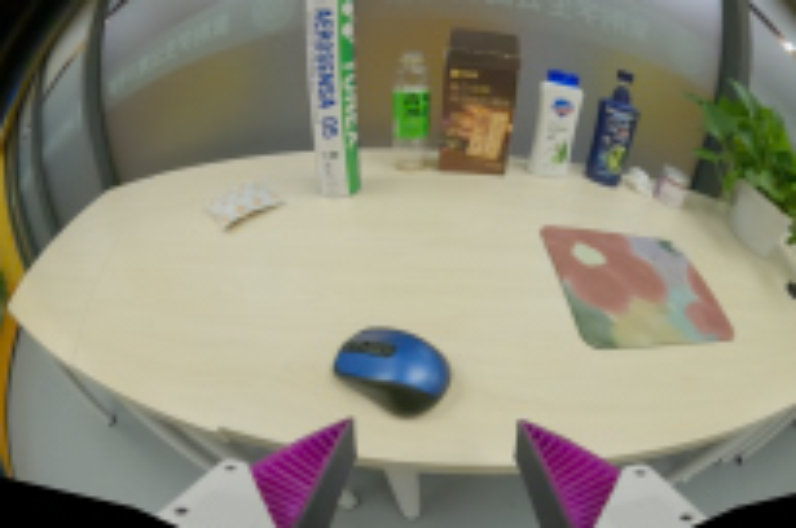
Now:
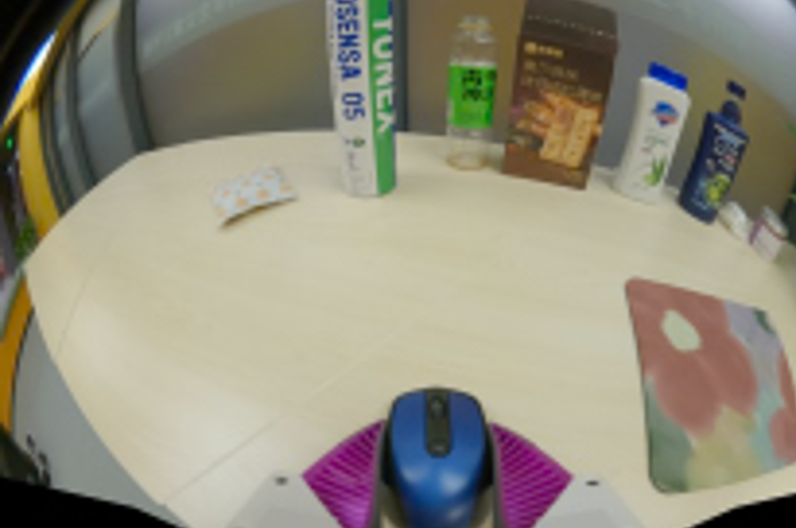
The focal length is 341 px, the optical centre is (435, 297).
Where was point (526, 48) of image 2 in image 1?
[451, 74]
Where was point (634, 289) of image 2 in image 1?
[547, 232]
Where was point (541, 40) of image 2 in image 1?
[462, 66]
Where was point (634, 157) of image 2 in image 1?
[541, 144]
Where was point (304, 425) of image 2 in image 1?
[333, 335]
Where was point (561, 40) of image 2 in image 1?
[476, 64]
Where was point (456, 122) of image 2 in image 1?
[401, 135]
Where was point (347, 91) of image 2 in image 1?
[325, 116]
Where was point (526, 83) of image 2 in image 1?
[452, 100]
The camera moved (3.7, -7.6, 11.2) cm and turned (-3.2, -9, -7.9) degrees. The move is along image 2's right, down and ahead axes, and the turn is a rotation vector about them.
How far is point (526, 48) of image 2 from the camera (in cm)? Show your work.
In image 1: (451, 74)
Lens distortion: too large to triangulate
Depth by eye ~ 29.4 cm
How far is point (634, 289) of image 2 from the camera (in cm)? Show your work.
In image 1: (547, 232)
Lens distortion: too large to triangulate
Depth by eye ~ 28.2 cm
